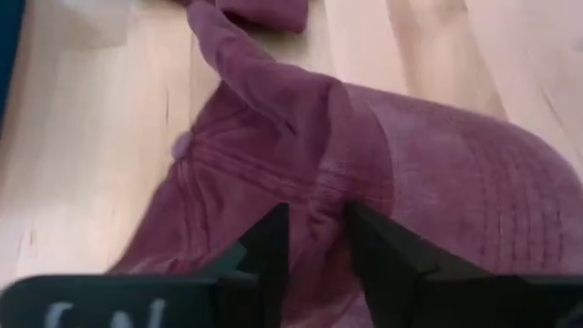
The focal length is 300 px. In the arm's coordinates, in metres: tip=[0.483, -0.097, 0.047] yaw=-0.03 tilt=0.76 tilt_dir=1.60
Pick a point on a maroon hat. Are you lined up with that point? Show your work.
Maroon hat: pixel (306, 140)
Going straight down, the gripper lands at: (321, 218)
Offset right in the image ~ -0.005 m
Offset up in the image ~ 0.033 m
Image right, in the arm's axes = (cos(yaw), sin(yaw)) = (cos(-0.03), sin(-0.03)) = (1.000, -0.030)
Image up, in the arm's axes = (-sin(yaw), cos(yaw)) = (0.030, 1.000)
Move = offset right * image right + offset up * image up = -0.005 * (1.000, -0.030) + 0.033 * (0.030, 1.000) = (-0.004, 0.033) m
Target = tip + move = (0.483, -0.097) + (-0.004, 0.033) = (0.479, -0.064) m
Length of the move = sqrt((-0.004)**2 + 0.033**2) = 0.033 m
Lined up (within 0.02 m)? 0.033 >= 0.02, so no
